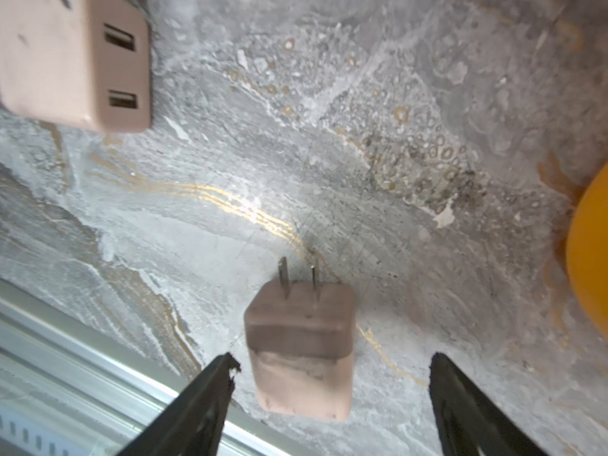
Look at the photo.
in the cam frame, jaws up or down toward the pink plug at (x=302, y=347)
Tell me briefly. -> Needs to go up.
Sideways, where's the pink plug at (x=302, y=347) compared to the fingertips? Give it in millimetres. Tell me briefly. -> My estimate is 13 millimetres to the left.
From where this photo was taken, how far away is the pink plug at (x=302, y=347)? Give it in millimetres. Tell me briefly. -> 91 millimetres from the camera.
